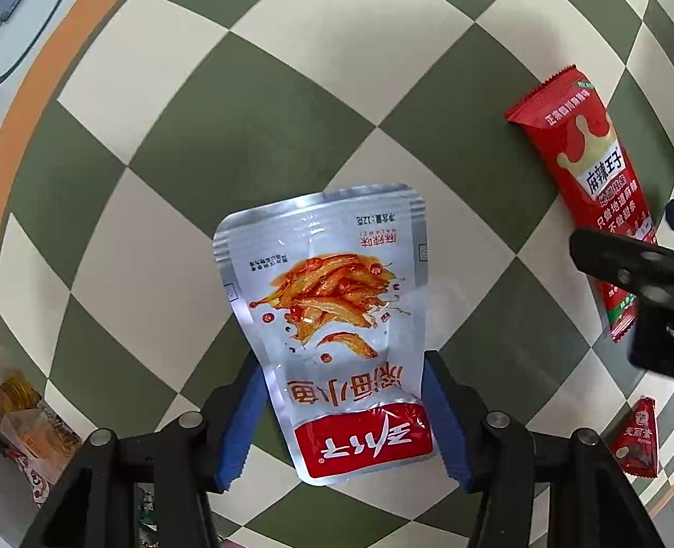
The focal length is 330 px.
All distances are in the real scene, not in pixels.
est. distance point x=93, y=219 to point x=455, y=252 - 0.148 m
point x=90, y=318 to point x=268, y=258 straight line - 0.099 m
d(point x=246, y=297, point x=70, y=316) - 0.104 m
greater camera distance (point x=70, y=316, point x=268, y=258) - Point x=70, y=316
